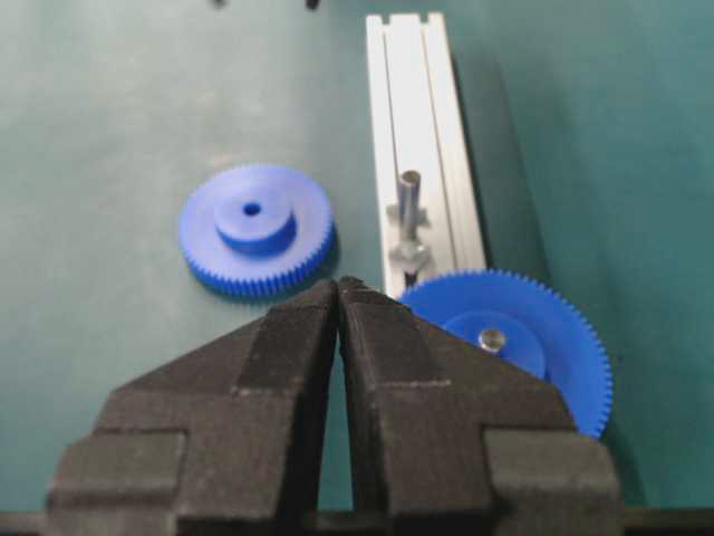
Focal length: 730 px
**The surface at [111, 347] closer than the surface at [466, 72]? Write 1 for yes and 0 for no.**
1

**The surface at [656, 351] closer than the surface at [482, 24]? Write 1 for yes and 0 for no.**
1

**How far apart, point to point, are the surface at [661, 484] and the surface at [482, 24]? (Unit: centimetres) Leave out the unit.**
39.3

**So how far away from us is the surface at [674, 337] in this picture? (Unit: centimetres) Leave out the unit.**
42.4

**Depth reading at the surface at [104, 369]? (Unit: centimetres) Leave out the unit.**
42.7

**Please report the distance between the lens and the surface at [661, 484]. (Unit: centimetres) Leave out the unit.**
37.4

